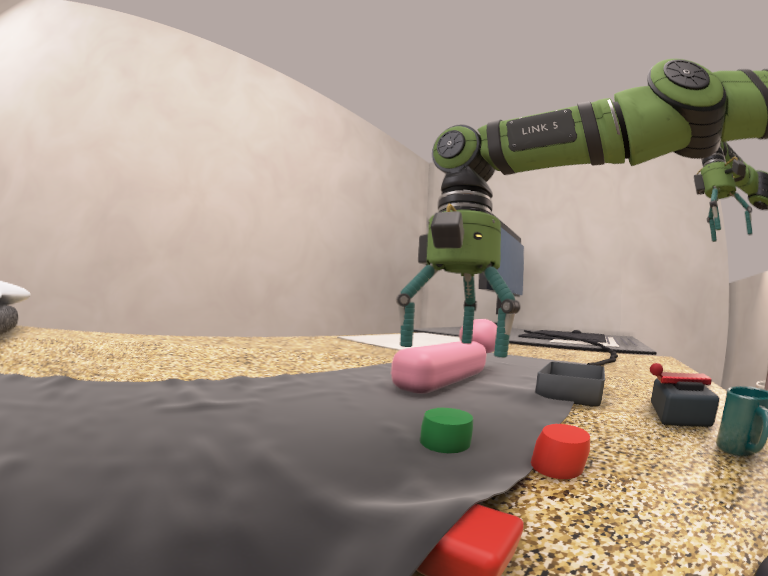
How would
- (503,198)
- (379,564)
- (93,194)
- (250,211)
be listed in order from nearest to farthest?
(379,564)
(93,194)
(250,211)
(503,198)

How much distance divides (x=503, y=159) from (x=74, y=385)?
0.628 meters

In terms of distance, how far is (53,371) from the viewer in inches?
10.20

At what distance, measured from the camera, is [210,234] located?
162.2cm

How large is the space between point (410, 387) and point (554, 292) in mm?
2418

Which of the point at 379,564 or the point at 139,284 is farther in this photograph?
the point at 139,284

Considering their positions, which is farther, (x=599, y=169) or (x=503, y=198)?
(x=503, y=198)

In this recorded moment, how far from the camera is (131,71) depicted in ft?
3.394

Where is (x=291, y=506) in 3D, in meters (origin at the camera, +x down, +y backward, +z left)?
(0.161, -0.176, 0.068)

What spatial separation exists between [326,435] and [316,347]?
2.116ft

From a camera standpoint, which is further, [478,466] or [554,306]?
[554,306]

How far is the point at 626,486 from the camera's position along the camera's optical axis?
172mm

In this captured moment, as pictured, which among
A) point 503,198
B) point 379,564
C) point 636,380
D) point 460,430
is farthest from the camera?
point 503,198

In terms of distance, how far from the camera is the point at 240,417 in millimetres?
324

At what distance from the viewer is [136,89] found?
1.098m

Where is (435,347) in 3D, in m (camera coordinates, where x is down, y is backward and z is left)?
(0.113, -0.562, -0.098)

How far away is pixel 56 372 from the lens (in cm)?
26.1

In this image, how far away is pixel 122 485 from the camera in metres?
0.132

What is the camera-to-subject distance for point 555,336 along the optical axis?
5.264 ft

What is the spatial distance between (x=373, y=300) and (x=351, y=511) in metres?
2.580

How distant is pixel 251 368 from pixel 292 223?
167.7cm

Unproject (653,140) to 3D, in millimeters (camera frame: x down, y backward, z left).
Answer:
(-135, -174, -246)

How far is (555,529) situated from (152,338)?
956 millimetres
